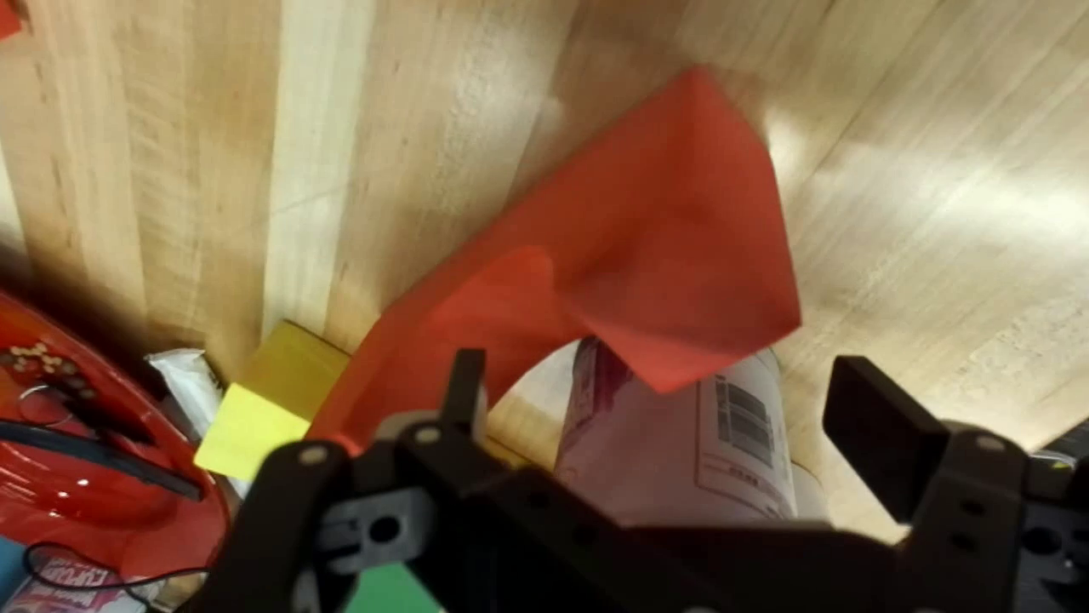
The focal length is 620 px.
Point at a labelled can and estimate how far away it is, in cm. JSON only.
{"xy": [675, 458], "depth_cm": 16.2}
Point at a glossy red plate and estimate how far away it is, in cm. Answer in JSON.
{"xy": [81, 505], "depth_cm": 38.5}
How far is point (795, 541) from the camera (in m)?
0.09
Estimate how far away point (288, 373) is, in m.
0.24
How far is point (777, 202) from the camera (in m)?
0.15
